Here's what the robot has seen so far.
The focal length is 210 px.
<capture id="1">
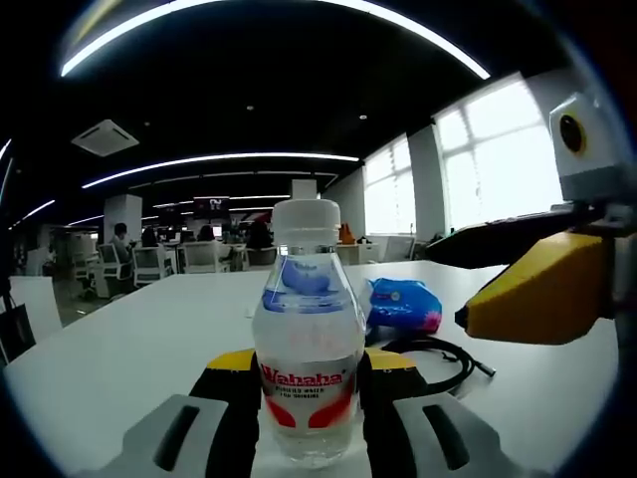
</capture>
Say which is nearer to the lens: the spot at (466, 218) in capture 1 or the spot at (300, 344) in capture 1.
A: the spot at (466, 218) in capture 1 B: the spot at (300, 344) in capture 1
B: the spot at (300, 344) in capture 1
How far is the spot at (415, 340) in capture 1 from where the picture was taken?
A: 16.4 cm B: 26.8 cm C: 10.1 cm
B: 26.8 cm
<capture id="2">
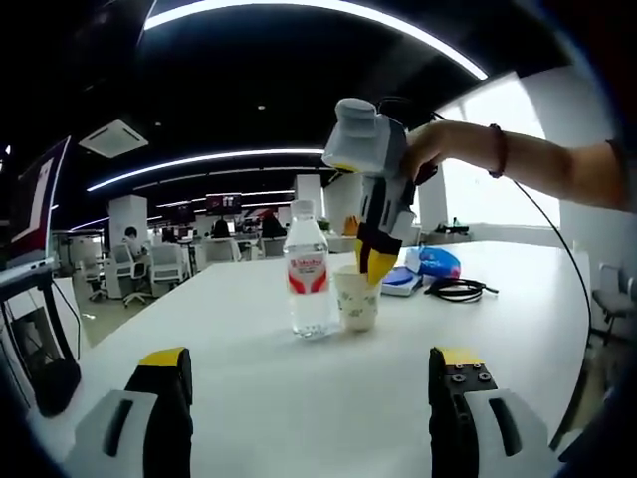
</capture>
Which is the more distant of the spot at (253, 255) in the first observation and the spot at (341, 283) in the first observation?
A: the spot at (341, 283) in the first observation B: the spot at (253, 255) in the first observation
B: the spot at (253, 255) in the first observation
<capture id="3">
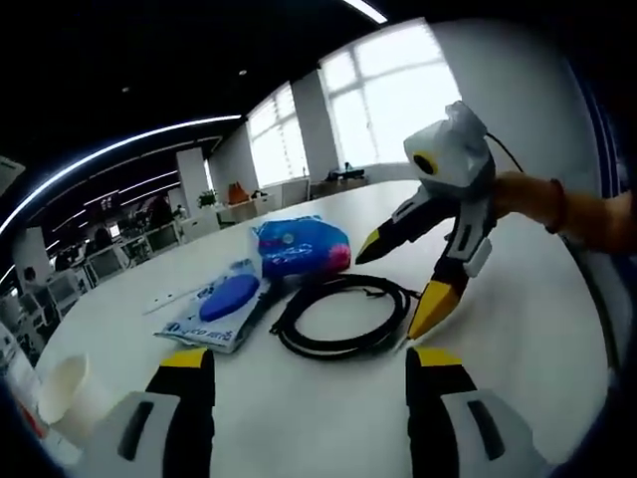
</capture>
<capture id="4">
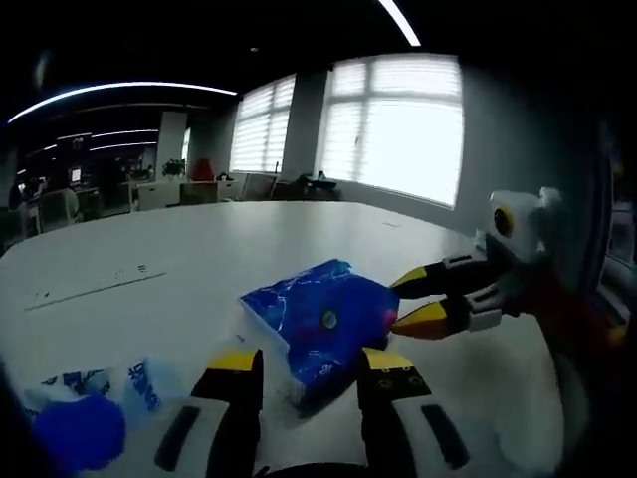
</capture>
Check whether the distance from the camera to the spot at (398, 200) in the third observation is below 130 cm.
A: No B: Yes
B: Yes
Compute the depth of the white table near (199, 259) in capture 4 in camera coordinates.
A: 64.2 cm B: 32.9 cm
B: 32.9 cm
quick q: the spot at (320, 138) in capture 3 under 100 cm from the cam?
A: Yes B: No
B: No
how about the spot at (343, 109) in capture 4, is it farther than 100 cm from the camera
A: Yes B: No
A: Yes
